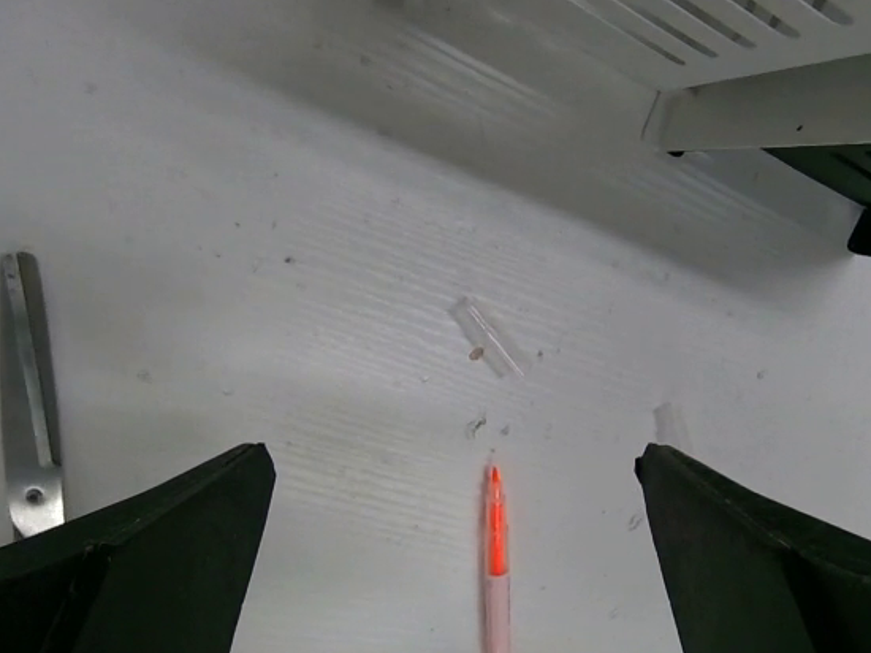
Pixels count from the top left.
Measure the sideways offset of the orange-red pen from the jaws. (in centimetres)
Right by 1.3 centimetres.
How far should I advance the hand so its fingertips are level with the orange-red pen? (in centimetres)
2.1 centimetres.
